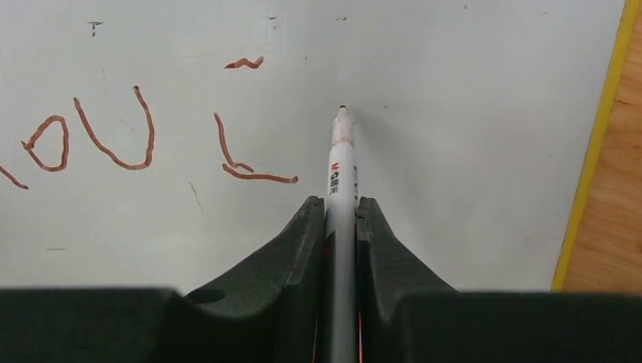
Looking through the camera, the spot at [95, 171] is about 237 millimetres away.
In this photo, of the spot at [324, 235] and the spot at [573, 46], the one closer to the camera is the spot at [324, 235].
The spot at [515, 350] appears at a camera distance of 31 millimetres.
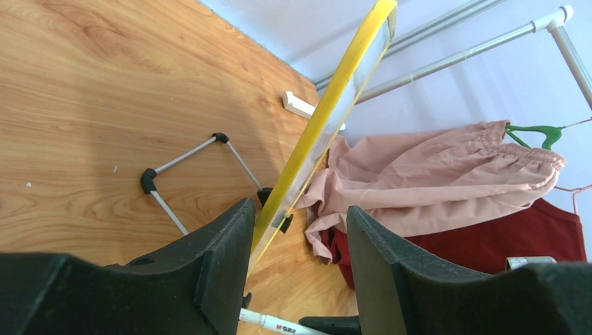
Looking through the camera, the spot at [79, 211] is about 224 millimetres away.
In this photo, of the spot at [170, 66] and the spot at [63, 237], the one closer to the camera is the spot at [63, 237].
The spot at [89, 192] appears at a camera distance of 235 millimetres.
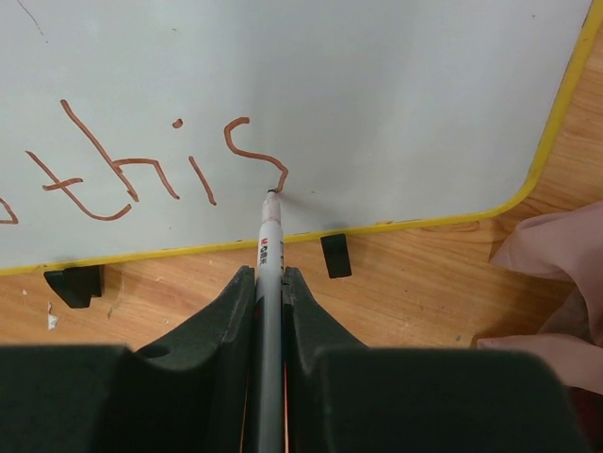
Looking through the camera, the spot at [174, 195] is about 195 millimetres away.
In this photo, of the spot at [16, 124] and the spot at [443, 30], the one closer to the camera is the spot at [443, 30].
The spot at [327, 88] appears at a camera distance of 154 millimetres.
